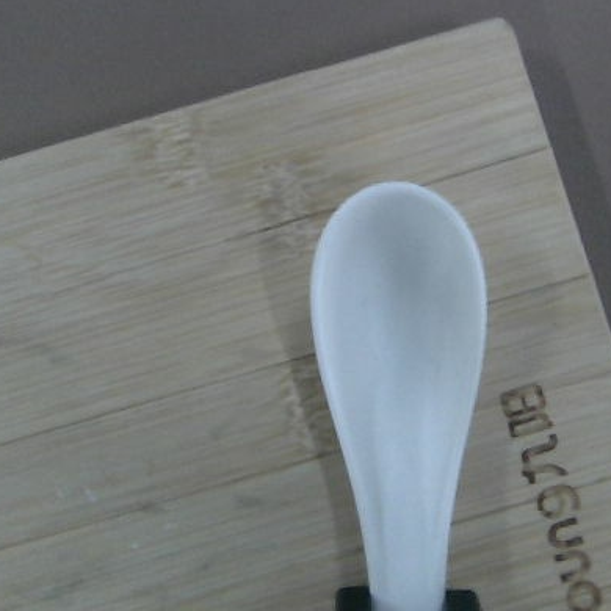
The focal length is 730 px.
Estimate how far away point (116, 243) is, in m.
0.168
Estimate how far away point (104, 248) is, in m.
0.168
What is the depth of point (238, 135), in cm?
17.0
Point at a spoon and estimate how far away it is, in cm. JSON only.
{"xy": [398, 312], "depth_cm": 15.6}
